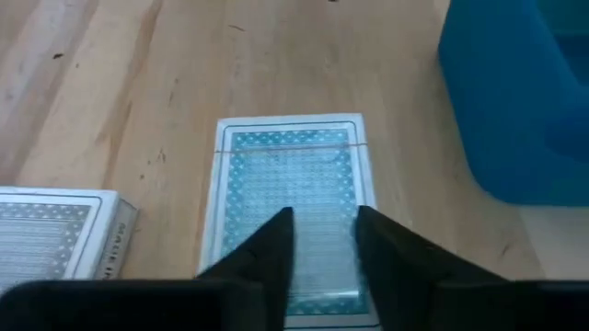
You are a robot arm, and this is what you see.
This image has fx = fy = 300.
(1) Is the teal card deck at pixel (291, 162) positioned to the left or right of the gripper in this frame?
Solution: left
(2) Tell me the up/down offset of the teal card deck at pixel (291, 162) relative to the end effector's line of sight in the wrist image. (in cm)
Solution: up 1.0
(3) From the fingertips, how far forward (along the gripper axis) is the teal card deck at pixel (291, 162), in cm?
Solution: 3.2
